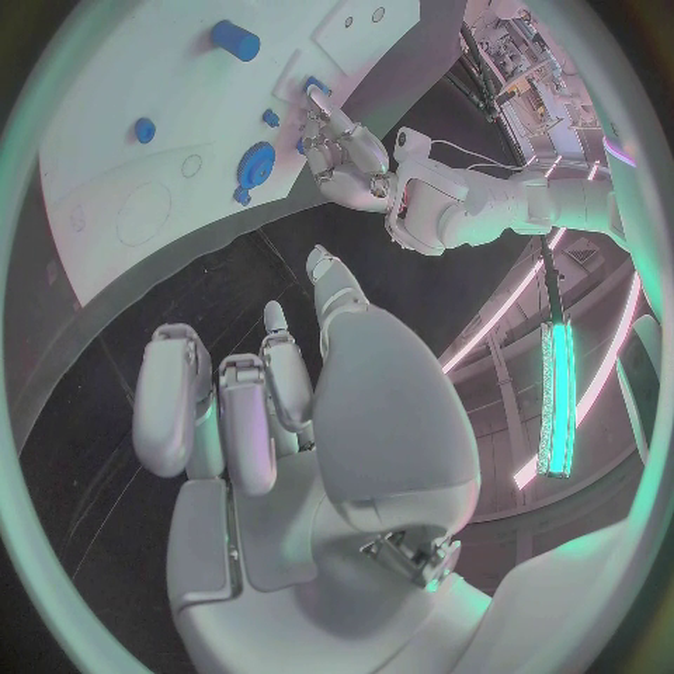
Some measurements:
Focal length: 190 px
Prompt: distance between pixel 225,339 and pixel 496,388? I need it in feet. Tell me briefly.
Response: From pixel 225,339 to pixel 496,388 it is 10 feet.

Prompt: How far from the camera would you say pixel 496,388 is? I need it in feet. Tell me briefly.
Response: Pixel 496,388 sits 7 feet from the camera.

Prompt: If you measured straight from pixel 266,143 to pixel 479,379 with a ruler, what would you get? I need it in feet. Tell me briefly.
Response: The distance from pixel 266,143 to pixel 479,379 is 10 feet.

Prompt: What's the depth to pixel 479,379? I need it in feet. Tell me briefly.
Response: The image puts pixel 479,379 at a depth of 7 feet.

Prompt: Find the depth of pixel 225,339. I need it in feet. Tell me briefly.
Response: Pixel 225,339 lies at roughly 2 feet from the camera.

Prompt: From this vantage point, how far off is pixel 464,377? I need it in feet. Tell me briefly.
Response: The z-distance from the camera to pixel 464,377 is 8 feet.

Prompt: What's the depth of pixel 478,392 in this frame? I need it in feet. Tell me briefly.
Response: From the lens, pixel 478,392 is about 7 feet away.

